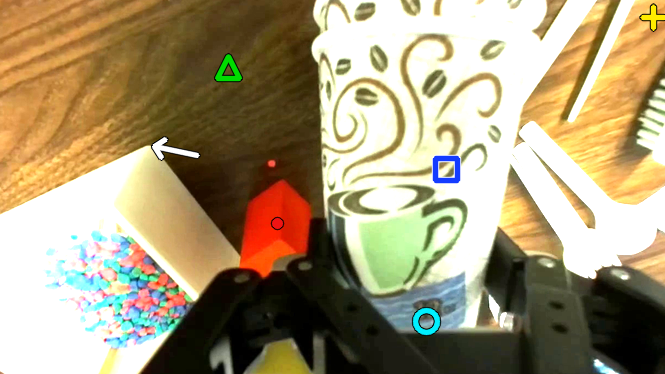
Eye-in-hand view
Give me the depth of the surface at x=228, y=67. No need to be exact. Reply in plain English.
The camera sees the surface at x=228, y=67 at a depth of 209 millimetres.
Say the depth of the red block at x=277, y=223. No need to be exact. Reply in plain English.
The photo places the red block at x=277, y=223 at a depth of 208 millimetres.
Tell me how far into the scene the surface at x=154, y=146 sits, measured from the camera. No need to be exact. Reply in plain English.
From the look of it, the surface at x=154, y=146 is 230 millimetres from the camera.
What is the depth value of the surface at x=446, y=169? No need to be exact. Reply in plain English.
Relative to the camera, the surface at x=446, y=169 sits at a depth of 121 millimetres.
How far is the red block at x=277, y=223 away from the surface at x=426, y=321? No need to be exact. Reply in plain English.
The distance separating the red block at x=277, y=223 and the surface at x=426, y=321 is roughly 96 millimetres.
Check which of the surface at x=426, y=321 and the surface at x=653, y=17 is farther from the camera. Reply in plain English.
From the camera's viewpoint, the farther of the surface at x=426, y=321 and the surface at x=653, y=17 is the surface at x=653, y=17.
